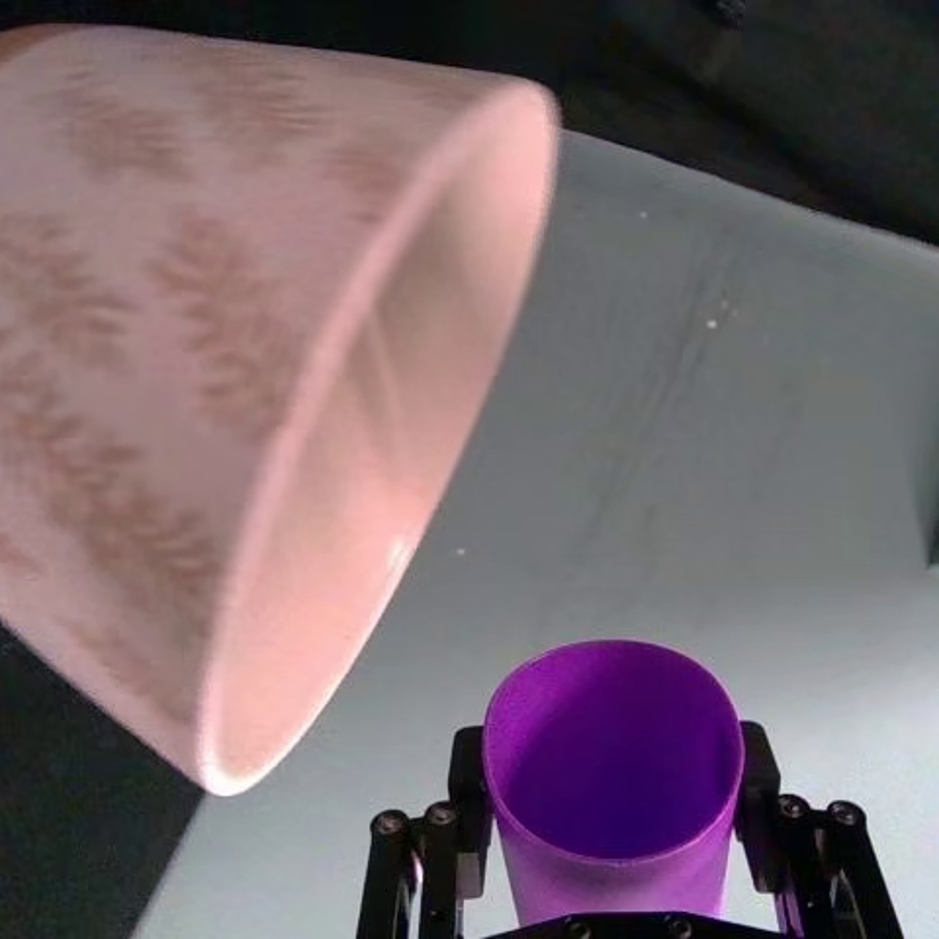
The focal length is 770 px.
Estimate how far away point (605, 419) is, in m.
0.766
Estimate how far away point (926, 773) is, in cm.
71.7
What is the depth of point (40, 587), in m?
0.098
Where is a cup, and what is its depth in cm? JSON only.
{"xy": [233, 265], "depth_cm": 8.6}
